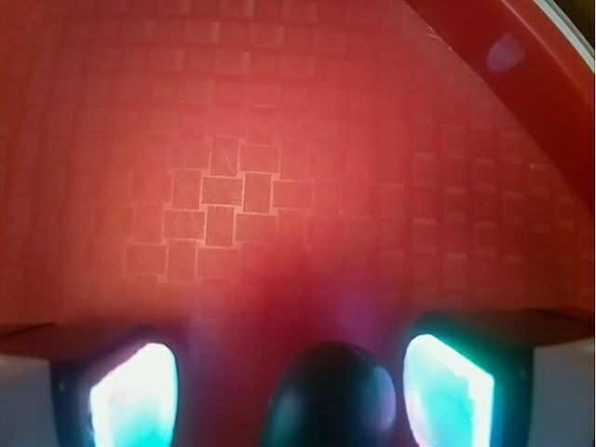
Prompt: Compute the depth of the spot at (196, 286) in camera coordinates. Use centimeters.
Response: It's roughly 9.1 centimeters from the lens.

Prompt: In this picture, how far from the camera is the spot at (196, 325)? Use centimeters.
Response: Approximately 9.0 centimeters.

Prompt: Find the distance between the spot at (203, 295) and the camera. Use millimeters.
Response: Estimated at 91 millimeters.

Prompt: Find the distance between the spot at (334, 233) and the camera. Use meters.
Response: 0.095 meters.

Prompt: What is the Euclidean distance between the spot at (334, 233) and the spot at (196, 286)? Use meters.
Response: Around 0.045 meters.

